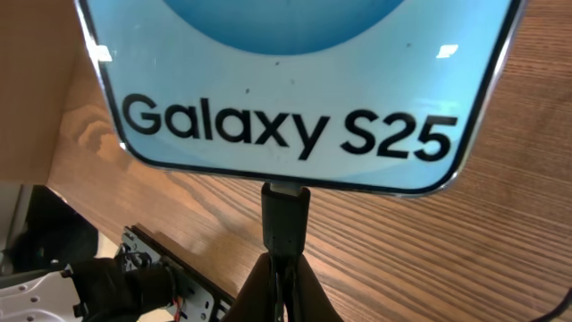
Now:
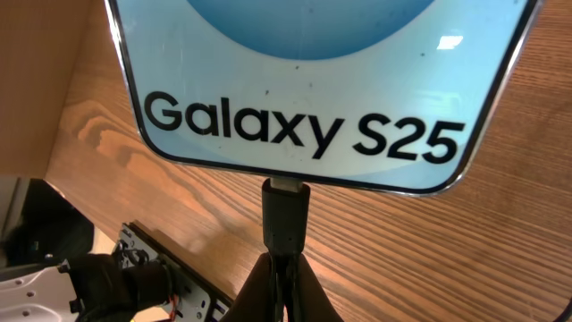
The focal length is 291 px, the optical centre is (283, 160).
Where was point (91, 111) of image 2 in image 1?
[90, 115]
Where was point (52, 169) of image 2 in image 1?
[54, 175]
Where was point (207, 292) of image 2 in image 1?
[211, 292]
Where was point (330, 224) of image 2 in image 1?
[330, 222]
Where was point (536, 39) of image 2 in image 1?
[531, 29]
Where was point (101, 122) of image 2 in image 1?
[100, 126]
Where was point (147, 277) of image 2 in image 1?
[149, 280]
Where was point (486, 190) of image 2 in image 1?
[486, 182]
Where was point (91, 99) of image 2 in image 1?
[90, 104]
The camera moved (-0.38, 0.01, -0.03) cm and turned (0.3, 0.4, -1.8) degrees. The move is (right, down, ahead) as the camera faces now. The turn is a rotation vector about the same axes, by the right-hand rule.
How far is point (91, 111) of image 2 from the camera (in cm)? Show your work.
In image 1: (90, 115)
Lens distortion: small
Without the rotation = (90, 115) rotated by (-0.3, -0.4, 1.8) degrees = (89, 110)
Disparity in x = 89 - 91 = -2 px, too small to triangulate
Depth by eye ≈ 65.3 cm
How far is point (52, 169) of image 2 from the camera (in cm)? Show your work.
In image 1: (54, 175)
Lens distortion: small
Without the rotation = (54, 175) rotated by (-0.3, -0.4, 1.8) degrees = (50, 169)
Disparity in x = 50 - 52 = -2 px, too small to triangulate
Depth by eye ≈ 72.0 cm
